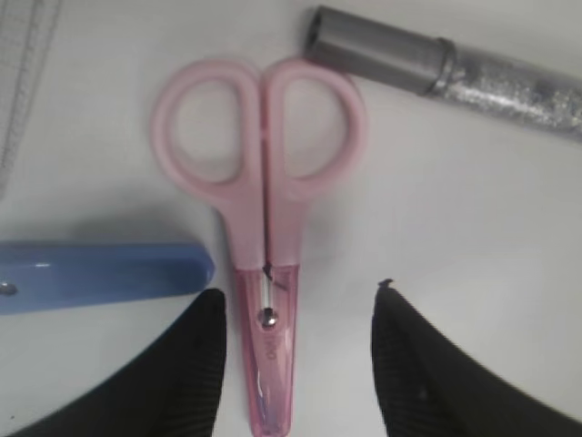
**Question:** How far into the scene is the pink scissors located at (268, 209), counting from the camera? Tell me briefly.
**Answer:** 12 cm, roughly.

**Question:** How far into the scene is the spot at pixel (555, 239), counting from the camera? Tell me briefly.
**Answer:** 14 cm, roughly.

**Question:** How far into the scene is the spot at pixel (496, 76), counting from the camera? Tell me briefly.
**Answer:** 12 cm, roughly.

